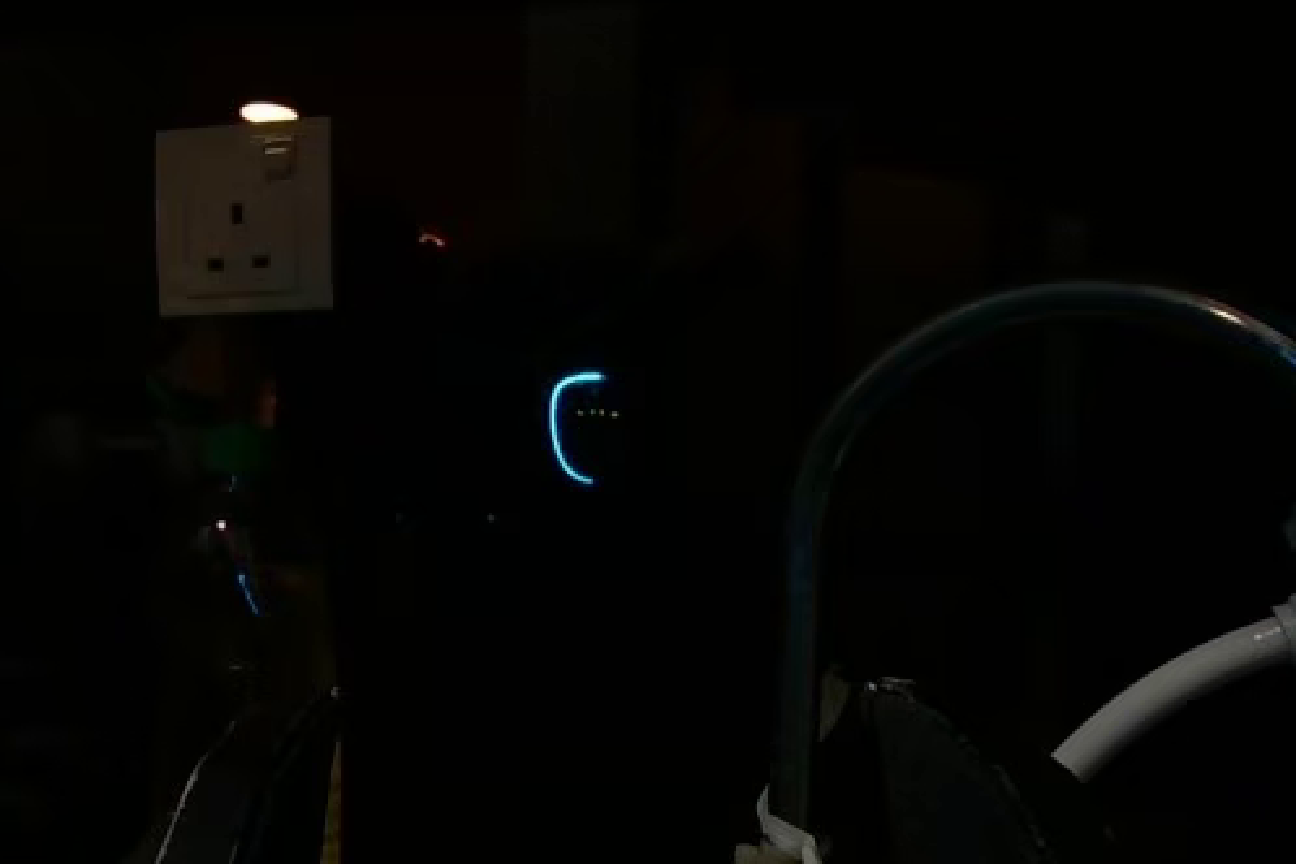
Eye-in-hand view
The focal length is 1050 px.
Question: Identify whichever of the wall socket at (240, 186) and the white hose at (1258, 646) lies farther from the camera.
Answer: The wall socket.

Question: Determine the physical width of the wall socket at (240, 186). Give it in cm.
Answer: 7.8 cm.

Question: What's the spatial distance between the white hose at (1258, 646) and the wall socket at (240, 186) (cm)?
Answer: 40.8 cm.

